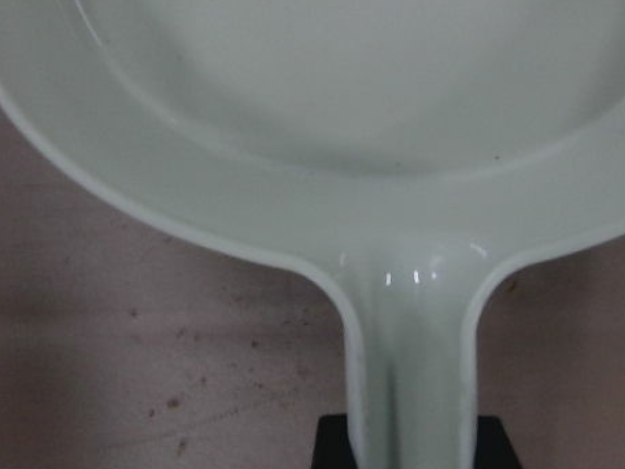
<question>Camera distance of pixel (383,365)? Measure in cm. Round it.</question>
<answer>15</answer>
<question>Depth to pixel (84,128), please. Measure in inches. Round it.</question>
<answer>7</answer>
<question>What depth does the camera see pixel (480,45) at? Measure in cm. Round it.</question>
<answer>19</answer>
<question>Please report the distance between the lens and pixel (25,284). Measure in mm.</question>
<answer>256</answer>
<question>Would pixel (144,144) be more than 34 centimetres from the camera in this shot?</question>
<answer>no</answer>
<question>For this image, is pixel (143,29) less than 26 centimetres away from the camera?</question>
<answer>yes</answer>
